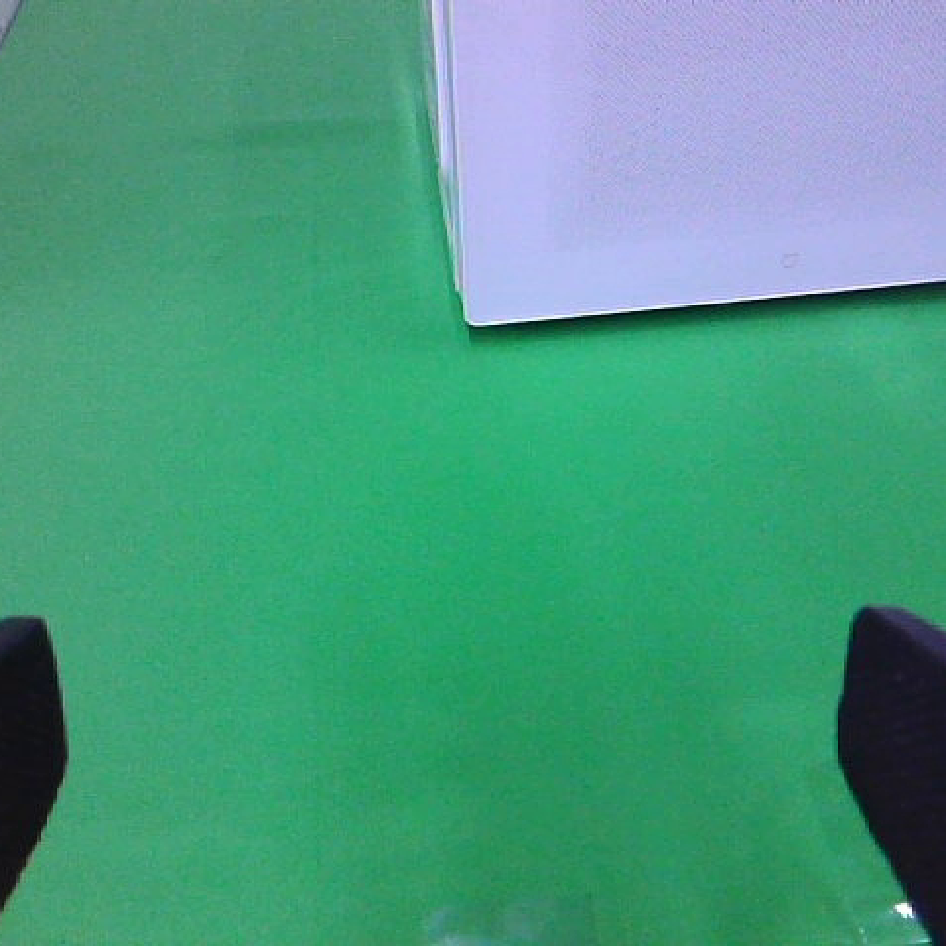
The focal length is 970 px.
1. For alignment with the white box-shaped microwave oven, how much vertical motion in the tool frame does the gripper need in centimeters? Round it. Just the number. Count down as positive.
-3
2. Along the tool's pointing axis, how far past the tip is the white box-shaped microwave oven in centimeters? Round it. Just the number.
41
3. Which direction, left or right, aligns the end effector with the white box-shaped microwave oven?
right
